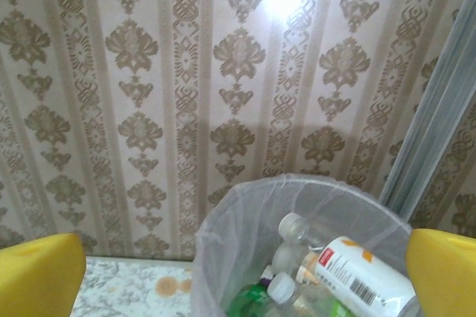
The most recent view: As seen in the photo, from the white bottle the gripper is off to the left.
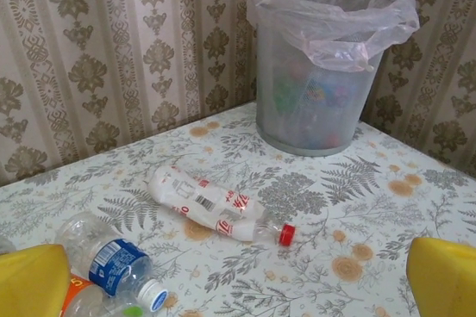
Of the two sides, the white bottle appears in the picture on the left.
